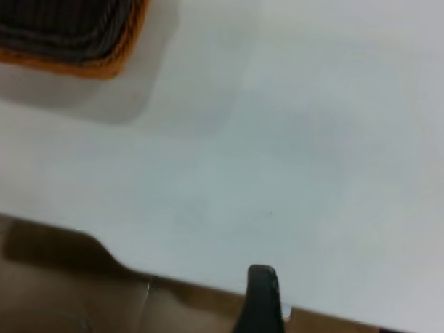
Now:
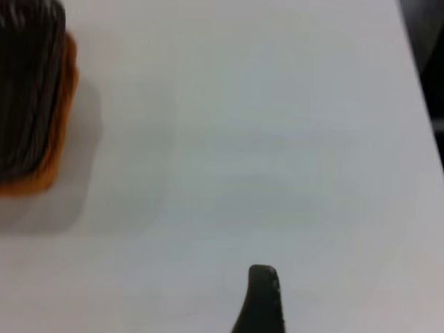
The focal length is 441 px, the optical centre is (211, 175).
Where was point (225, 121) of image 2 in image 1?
[313, 43]
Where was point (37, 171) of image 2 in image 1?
[107, 59]
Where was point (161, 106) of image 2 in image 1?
[247, 11]
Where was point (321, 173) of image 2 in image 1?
[405, 123]
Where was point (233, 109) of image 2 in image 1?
[325, 30]
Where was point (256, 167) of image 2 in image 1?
[335, 102]
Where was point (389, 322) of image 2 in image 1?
[434, 292]
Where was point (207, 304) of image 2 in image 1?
[252, 231]
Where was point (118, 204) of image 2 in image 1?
[181, 111]
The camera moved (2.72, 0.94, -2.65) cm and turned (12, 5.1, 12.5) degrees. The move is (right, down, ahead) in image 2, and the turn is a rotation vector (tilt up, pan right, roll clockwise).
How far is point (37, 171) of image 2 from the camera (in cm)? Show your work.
Match in image 1: (107, 59)
Lens distortion: small
Corrected for the turn = (107, 59) rotated by (-12, -5.1, -12.5) degrees = (55, 181)
Shift in x = 55 - 37 = 18 px
Pixels from centre = 55 - 211 = -156 px
Depth = (focal length × move right - pixels from centre × move ahead) / shift = (441 × 2.72 - (-156) × (-2.65)) / 18 = (1199.52 - 413.4) / 18 = 786.12 / 18 = 43.7 cm
